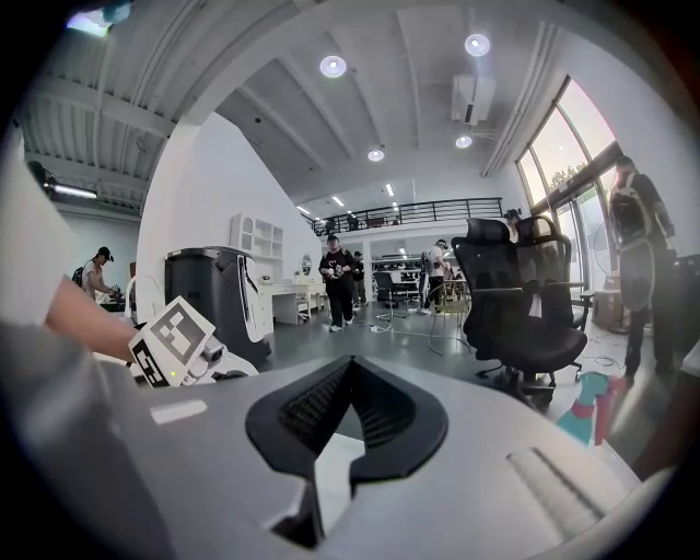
Question: The spot at pixel x=363, y=187 and the spot at pixel x=383, y=228: which one is nearer to the camera?
(a) the spot at pixel x=383, y=228
(b) the spot at pixel x=363, y=187
Answer: a

Question: The spot at pixel x=410, y=139 and the spot at pixel x=291, y=260: which one is nearer to the camera?
(a) the spot at pixel x=291, y=260
(b) the spot at pixel x=410, y=139
Answer: a

Question: The spot at pixel x=429, y=357 and the spot at pixel x=273, y=182: which one is nearer to the camera?
(a) the spot at pixel x=273, y=182
(b) the spot at pixel x=429, y=357
Answer: b

